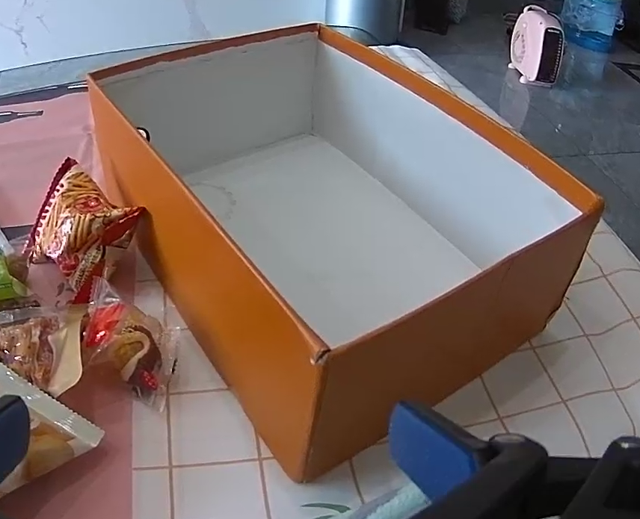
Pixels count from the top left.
Please tell me the depth of the spot at column 188, row 342 as seen from the camera. Roughly is fine. Answer in a sentence. The distance from the camera to the spot at column 188, row 342 is 14 inches.
So how far away from us is the orange box at pixel column 243, row 282 in this picture? Roughly is fine. Answer in a sentence. The orange box at pixel column 243, row 282 lies at roughly 10 inches from the camera.
Am I right that the spot at column 78, row 481 is closer to the camera than the spot at column 459, row 148, or not? (yes/no) yes
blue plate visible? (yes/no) no
